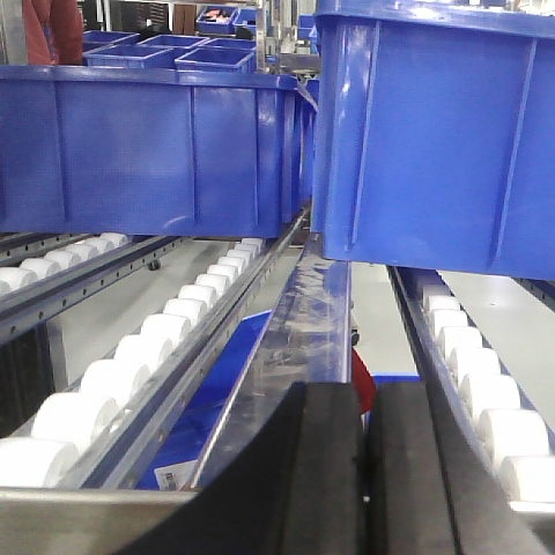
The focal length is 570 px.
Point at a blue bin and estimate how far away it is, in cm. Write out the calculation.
Position in the image: (127, 150)
Edge pixels: (144, 234), (148, 70)
Span in the image = sqrt((148 - 144)^2 + (234 - 70)^2) = 164 px
Physical span ≈ 16.8 cm
Distance from the camera = focal length * physical span / span in the image = 570 * 16.8 / 164 = 58.4 cm
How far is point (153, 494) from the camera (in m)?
0.156
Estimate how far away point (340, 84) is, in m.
0.367
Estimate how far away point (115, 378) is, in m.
0.275
